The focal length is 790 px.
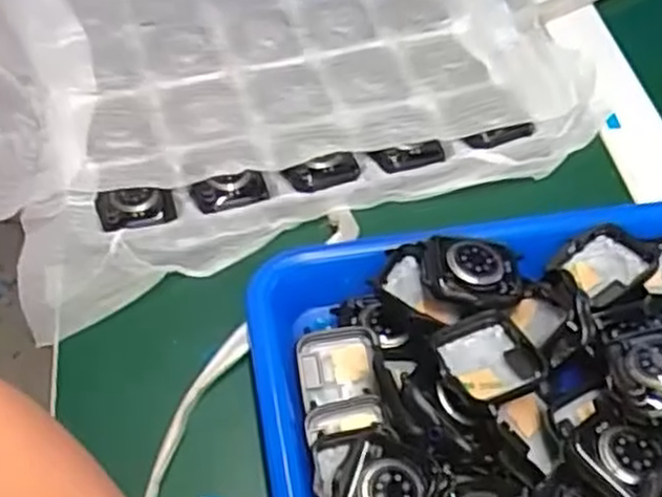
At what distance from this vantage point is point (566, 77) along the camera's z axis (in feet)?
1.464

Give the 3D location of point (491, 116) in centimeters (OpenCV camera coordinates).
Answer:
(8.8, -7.2, 44.4)

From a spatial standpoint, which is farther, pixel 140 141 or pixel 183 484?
pixel 140 141

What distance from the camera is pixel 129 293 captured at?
374 mm

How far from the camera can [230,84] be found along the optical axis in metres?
0.468

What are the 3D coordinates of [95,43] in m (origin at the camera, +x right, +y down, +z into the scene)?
(-0.145, -0.126, 0.501)

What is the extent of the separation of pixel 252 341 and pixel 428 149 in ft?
0.509

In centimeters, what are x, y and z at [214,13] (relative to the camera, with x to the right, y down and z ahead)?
(-7.5, -15.0, 52.3)

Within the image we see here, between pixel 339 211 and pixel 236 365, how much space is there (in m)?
0.108

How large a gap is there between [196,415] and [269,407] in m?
0.035

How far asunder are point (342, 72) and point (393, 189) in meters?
0.096

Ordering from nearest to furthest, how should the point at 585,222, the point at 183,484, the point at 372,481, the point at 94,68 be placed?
the point at 372,481 → the point at 183,484 → the point at 585,222 → the point at 94,68

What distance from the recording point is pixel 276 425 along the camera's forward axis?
0.323 metres

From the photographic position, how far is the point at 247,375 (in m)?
0.357

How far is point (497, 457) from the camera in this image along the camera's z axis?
0.310 m

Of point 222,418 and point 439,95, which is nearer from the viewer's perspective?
point 222,418

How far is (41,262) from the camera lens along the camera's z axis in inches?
15.27

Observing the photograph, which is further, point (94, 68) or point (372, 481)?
point (94, 68)

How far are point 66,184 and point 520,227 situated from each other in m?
0.227

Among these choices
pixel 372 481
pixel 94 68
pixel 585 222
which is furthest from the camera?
pixel 94 68

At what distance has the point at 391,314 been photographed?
35.5 centimetres

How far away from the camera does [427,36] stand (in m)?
0.497

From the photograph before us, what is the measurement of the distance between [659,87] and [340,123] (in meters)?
0.798
